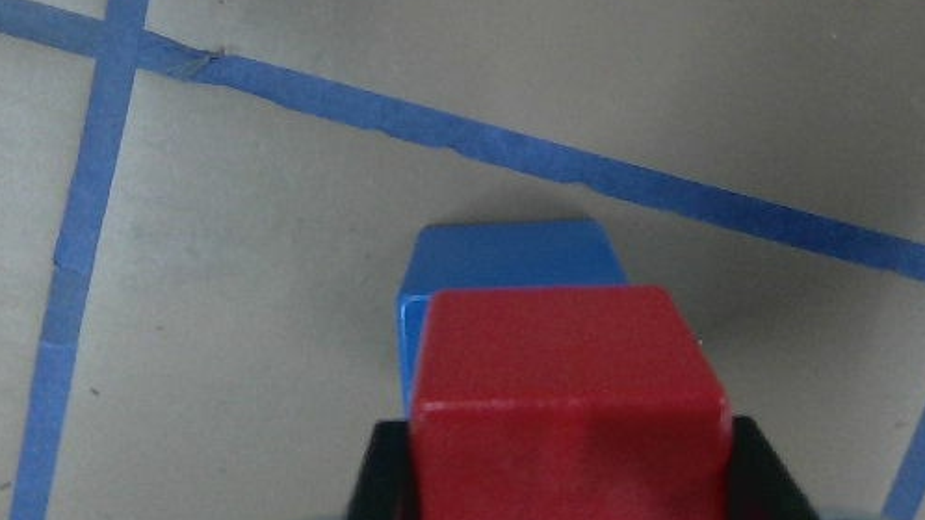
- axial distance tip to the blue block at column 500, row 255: 4.5 cm
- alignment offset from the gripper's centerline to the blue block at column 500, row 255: 1.1 cm left, 2.9 cm up
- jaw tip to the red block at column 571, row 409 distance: 3.1 cm
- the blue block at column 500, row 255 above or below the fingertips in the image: above
